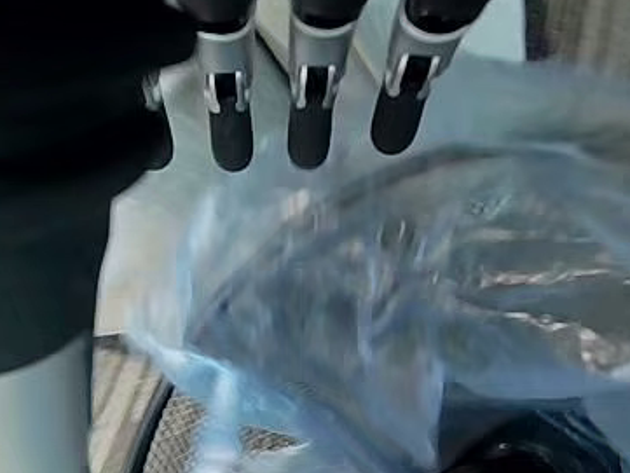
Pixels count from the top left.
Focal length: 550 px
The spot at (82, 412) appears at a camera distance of 78 millimeters.
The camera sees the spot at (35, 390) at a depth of 68 millimeters.
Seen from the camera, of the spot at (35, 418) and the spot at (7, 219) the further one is the spot at (35, 418).
